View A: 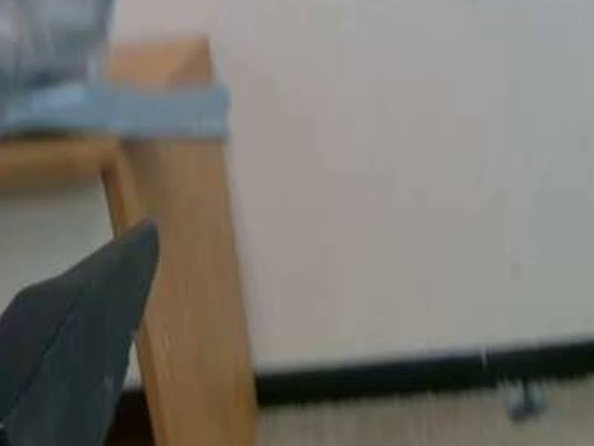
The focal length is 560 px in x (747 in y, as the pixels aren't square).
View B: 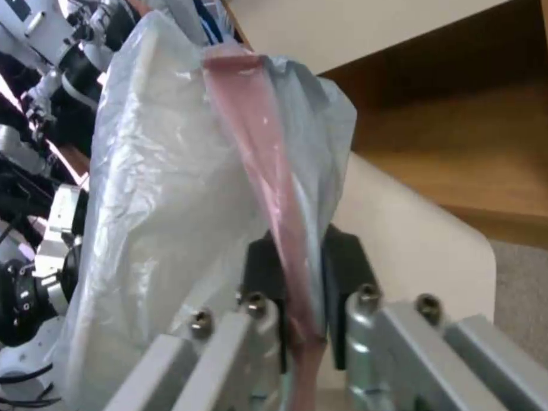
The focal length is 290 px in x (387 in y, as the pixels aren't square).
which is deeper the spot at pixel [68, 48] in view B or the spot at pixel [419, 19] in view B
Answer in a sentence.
Between the spot at pixel [419, 19] in view B and the spot at pixel [68, 48] in view B, the one that lies farther from the camera is the spot at pixel [68, 48] in view B.

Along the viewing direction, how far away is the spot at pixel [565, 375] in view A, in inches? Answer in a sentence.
The distance from the camera to the spot at pixel [565, 375] in view A is 34.0in.

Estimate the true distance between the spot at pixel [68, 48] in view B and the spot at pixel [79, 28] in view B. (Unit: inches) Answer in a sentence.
The segment joining the spot at pixel [68, 48] in view B and the spot at pixel [79, 28] in view B has a length of 4.4in.

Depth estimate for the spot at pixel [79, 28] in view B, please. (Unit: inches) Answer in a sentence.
Seen from the camera, the spot at pixel [79, 28] in view B lies at a depth of 62.9in.

